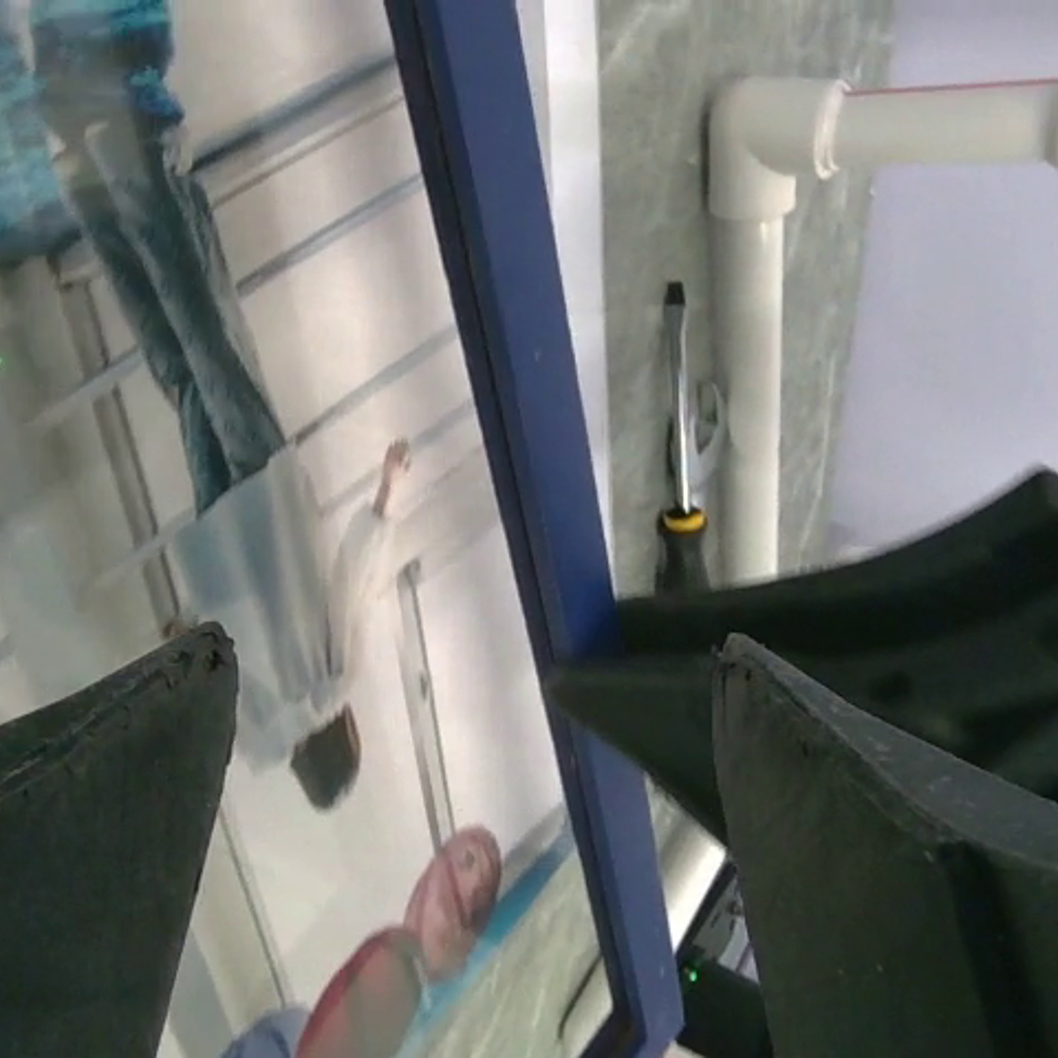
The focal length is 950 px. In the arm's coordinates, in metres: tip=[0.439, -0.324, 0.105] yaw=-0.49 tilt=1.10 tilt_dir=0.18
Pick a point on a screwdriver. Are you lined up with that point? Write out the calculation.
Screwdriver: at (682, 519)
Spot straight below the gripper: (145, 553)
Offset right in the picture ≈ 0.253 m
Offset up in the picture ≈ -0.052 m (measured parallel to the ground, though from here the point appears above the landing spot)
Picture right, in the arm's axes = (cos(yaw), sin(yaw)) = (cos(-0.49), sin(-0.49)) = (0.882, -0.471)
Picture up, in the arm's axes = (-sin(yaw), cos(yaw)) = (0.471, 0.882)
Move = offset right * picture right + offset up * picture up = 0.253 * (0.882, -0.471) + (-0.052) * (0.471, 0.882) = (0.199, -0.165) m
New position = tip + move = (0.439, -0.324) + (0.199, -0.165) = (0.638, -0.489) m
Length of the move = sqrt(0.199^2 + (-0.165)^2) = 0.259 m
Lined up (within 0.02 m)? 0.259 >= 0.02, so no
